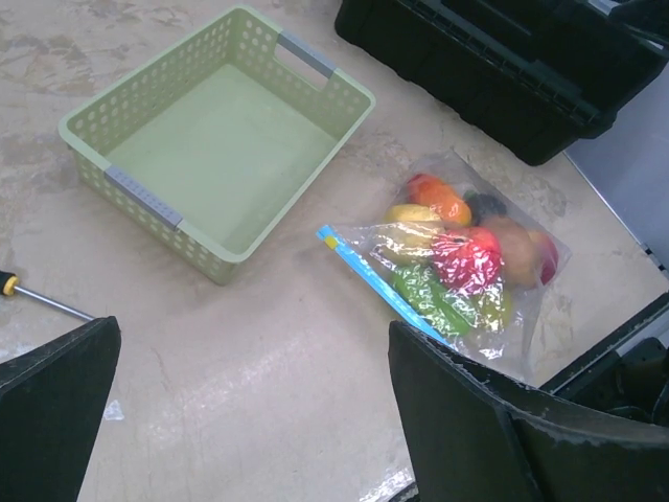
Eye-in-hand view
Estimate the true distance between the blue strip located at [347, 253] and the green basket located at [208, 138].
Answer: 22.1 cm
I need the width of the green basket.
Answer: 22.1 cm
Say the depth of the green basket.
Answer: 54.0 cm
